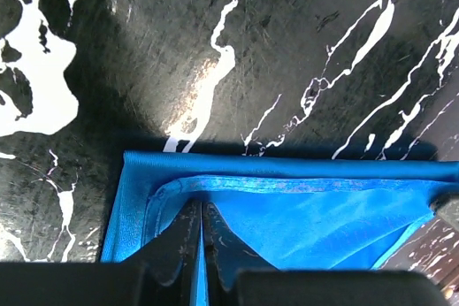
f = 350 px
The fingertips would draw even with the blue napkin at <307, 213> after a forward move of 20 mm.
